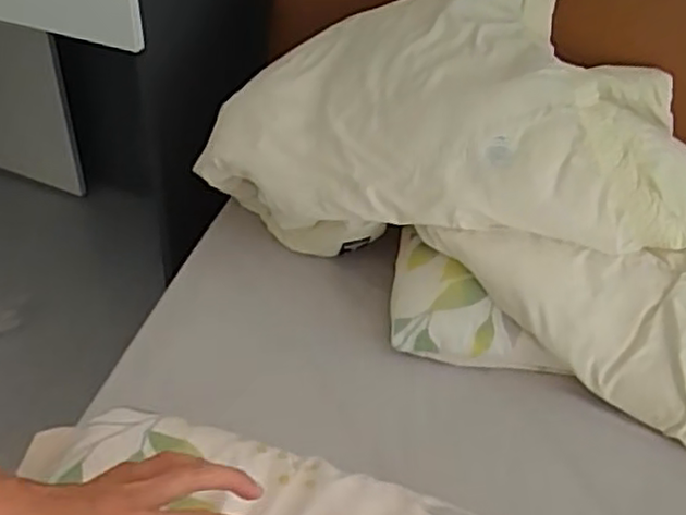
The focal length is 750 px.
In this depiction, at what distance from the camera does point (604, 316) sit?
774mm

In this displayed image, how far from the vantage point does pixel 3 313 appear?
1.49m

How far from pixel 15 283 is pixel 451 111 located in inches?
42.71

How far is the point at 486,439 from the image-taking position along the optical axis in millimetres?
787

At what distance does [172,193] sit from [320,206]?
37.31 inches

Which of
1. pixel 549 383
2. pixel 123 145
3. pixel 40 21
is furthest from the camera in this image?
pixel 123 145

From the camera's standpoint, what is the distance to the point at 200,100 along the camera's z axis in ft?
4.73

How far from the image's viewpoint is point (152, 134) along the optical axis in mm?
1574

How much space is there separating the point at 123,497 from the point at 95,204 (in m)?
1.37

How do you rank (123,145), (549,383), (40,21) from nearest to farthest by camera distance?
(549,383), (40,21), (123,145)

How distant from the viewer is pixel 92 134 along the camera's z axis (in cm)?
165.6

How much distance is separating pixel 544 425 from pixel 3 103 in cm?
142.5

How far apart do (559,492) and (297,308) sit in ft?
1.14

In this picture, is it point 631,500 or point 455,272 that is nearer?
point 631,500

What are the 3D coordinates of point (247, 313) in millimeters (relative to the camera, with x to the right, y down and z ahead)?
(-109, 63, 883)

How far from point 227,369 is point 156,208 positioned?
3.230ft

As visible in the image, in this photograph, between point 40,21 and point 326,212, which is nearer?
point 326,212

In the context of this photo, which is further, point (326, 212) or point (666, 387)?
point (326, 212)

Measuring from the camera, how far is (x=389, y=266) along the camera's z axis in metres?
0.91

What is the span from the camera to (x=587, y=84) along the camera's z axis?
816 mm

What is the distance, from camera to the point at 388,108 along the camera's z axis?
0.86m

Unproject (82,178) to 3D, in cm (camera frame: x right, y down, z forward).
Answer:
(-59.8, -18.5, 176.3)

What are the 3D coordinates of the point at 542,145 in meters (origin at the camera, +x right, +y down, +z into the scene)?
(0.218, -0.122, 0.796)
